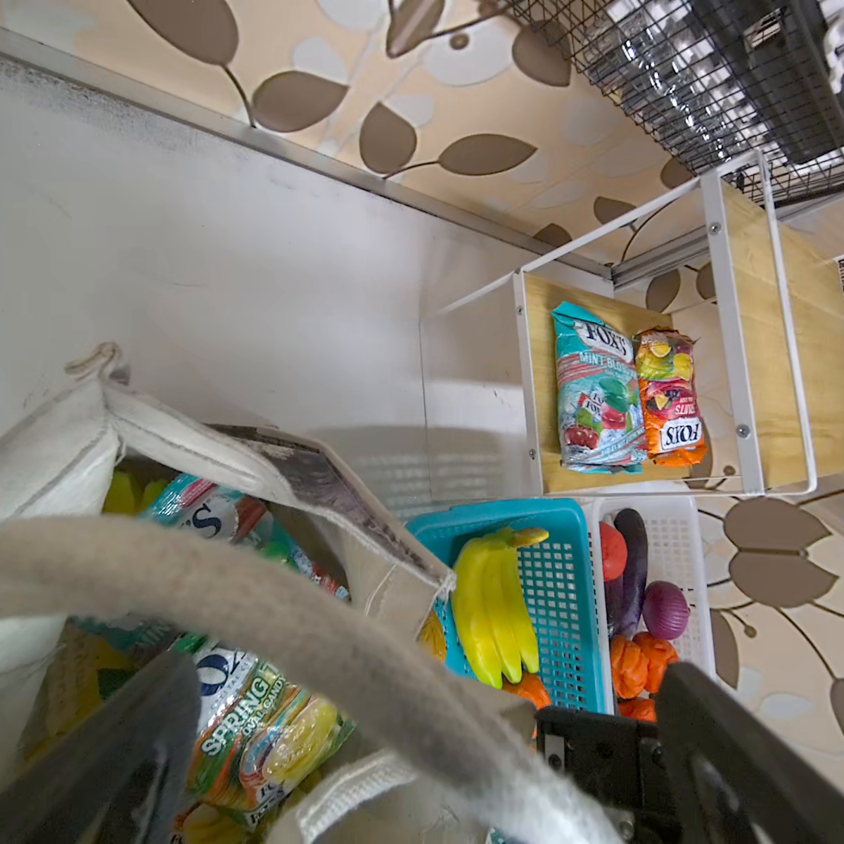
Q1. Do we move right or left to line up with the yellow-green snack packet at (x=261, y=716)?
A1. Left.

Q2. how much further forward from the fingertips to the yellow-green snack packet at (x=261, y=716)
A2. 11.4 cm.

